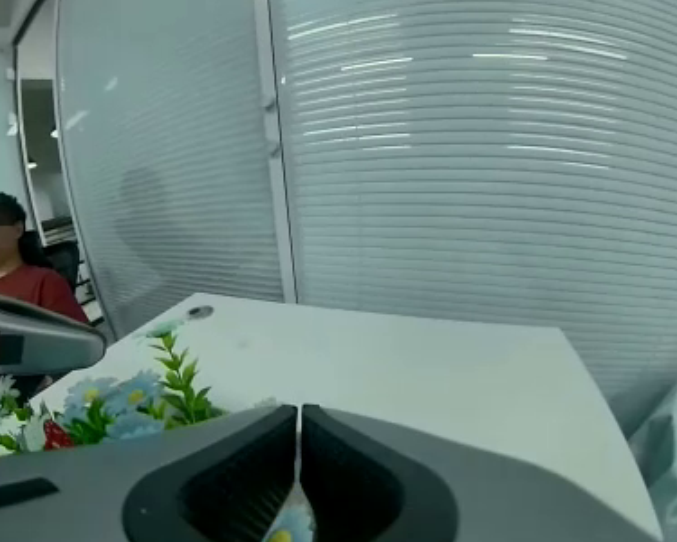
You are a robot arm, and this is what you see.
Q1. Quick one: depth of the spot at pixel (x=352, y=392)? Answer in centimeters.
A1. Depth: 33.7 cm.

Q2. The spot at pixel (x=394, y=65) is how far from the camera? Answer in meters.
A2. It's roughly 0.448 m from the lens.

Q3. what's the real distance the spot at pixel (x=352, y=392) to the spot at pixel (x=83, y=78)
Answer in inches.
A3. approx 53.1 in

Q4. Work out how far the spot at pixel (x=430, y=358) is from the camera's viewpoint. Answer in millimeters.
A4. Around 395 mm.

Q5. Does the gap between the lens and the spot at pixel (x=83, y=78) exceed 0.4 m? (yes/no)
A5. Yes

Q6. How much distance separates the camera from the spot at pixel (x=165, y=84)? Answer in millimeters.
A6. Somewhere near 579 mm.

